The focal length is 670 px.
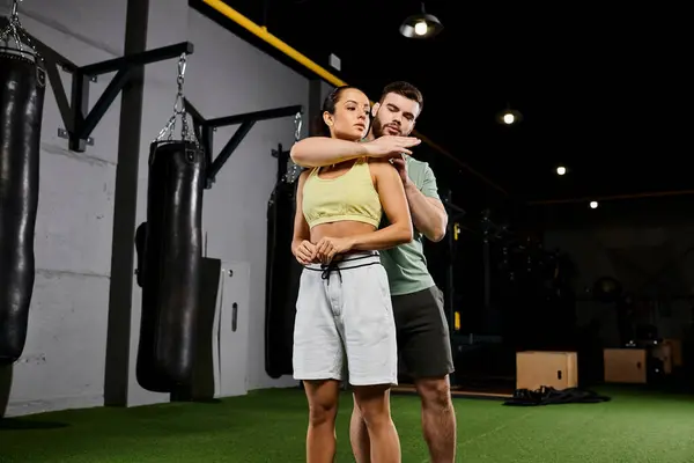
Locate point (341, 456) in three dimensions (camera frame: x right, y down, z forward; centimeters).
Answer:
(-2, 103, 304)

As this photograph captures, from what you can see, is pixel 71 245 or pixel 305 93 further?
pixel 305 93

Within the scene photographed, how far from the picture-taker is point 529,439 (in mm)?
3664

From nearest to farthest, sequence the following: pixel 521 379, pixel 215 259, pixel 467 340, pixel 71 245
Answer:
pixel 71 245
pixel 215 259
pixel 521 379
pixel 467 340

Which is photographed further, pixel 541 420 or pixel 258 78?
pixel 258 78

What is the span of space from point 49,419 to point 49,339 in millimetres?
586

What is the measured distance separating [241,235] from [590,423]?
141 inches

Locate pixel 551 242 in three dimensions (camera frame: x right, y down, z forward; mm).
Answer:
(4096, 220, 13352)

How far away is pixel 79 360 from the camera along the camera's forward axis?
469 cm

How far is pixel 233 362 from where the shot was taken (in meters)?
5.69

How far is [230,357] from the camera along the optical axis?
567 cm

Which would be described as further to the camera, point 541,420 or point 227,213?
point 227,213

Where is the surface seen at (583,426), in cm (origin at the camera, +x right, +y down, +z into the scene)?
(149, 123, 420)

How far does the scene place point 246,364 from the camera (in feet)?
20.3

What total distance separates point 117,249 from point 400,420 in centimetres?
243

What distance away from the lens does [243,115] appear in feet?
18.4

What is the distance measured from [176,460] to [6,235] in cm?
120

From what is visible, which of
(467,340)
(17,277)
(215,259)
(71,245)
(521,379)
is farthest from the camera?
(467,340)

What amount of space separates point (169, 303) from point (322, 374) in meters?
1.99

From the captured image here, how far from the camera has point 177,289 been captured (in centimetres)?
350

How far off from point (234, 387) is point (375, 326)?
14.1ft

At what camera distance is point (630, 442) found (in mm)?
3566

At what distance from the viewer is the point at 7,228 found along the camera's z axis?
2.72 metres
